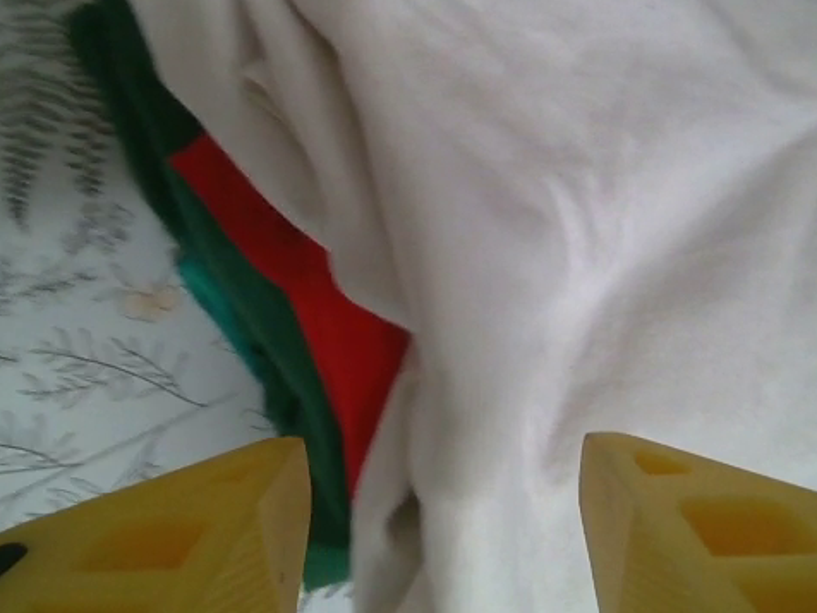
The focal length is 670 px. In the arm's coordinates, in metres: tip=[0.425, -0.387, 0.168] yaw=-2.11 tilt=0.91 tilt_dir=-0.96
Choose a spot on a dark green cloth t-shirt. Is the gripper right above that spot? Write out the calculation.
Dark green cloth t-shirt: pixel (136, 133)
Where the gripper would land: (236, 468)
Error right in the picture ≈ -0.044 m
Error up in the picture ≈ 0.104 m
Picture right, in the arm's axes = (cos(yaw), sin(yaw)) = (cos(-2.11), sin(-2.11)) = (-0.513, -0.858)
Picture up, in the arm's axes = (-sin(yaw), cos(yaw)) = (0.858, -0.513)
Move = error right * picture right + error up * picture up = -0.044 * (-0.513, -0.858) + 0.104 * (0.858, -0.513) = (0.112, -0.016) m
Target = tip + move = (0.425, -0.387) + (0.112, -0.016) = (0.537, -0.403) m
Length of the move = sqrt(0.112^2 + (-0.016)^2) = 0.113 m
Lined up (within 0.02 m)? 0.113 >= 0.02, so no
